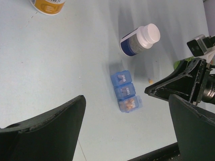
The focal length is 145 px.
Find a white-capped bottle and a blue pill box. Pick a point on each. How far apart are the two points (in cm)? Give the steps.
White-capped bottle: pixel (139, 40), depth ≈ 29.6 cm
Blue pill box: pixel (126, 90), depth ≈ 30.2 cm
Offset in the image plane ≈ 10.8 cm
Depth offset = 30.2 - 29.6 = 0.6 cm
Distance = √(offset in the image plane² + depth offset²) = √(10.8² + 0.6²) = 10.8 cm
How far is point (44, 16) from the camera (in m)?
0.246
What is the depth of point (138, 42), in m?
0.299
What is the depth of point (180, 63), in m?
0.341
